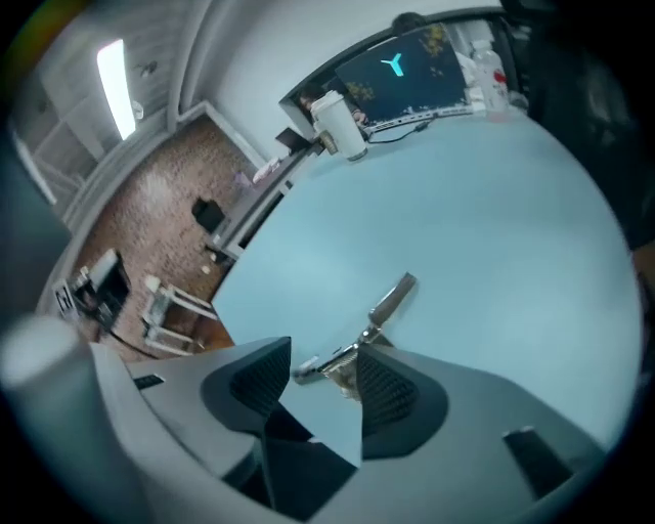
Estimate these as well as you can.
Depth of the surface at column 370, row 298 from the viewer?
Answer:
17.9 centimetres
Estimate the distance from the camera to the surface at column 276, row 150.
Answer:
201.6 centimetres
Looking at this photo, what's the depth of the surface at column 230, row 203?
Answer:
226.3 centimetres
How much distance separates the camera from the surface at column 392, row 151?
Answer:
32.4 centimetres
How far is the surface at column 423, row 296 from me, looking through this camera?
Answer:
14.7 centimetres
